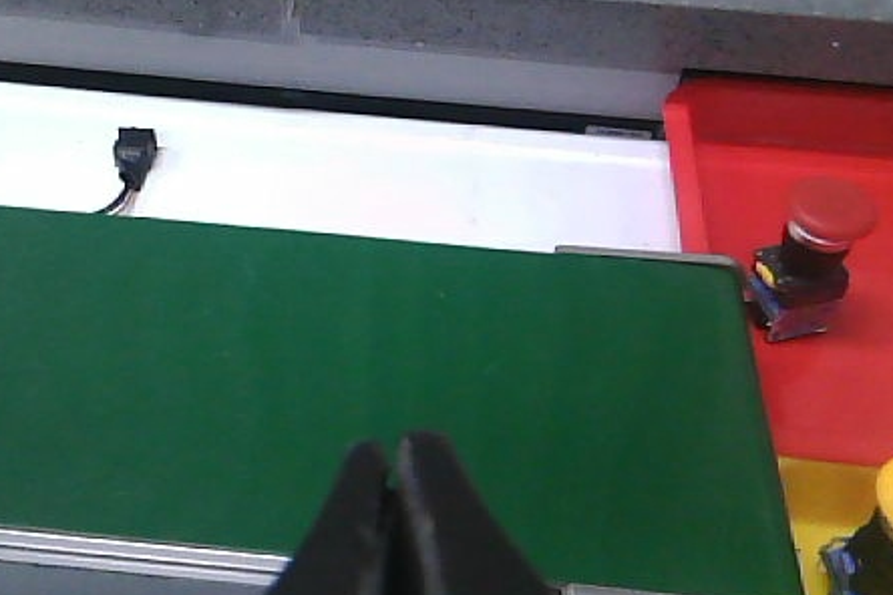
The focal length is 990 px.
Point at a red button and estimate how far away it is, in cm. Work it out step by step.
Location: (831, 210)
Edge pixels: (789, 210), (875, 210)
Apparent span = 875 - 789 = 86 px
Actual span ≈ 3.7 cm
Depth = focal length × actual span / apparent span = 990 × 3.7 / 86 = 42.6 cm
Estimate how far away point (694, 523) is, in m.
0.334
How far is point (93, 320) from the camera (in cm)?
39.0
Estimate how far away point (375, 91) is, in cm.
59.4
